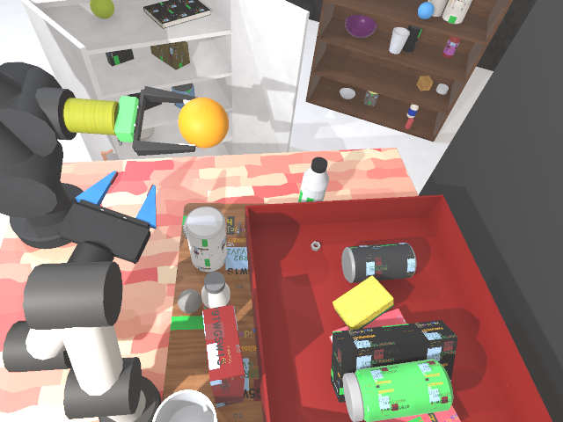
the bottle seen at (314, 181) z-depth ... 73 cm
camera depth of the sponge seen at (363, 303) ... 63 cm
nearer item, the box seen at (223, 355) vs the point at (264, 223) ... the box seen at (223, 355)
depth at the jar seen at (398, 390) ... 50 cm
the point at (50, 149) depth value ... 61 cm
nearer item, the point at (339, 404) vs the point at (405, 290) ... the point at (339, 404)
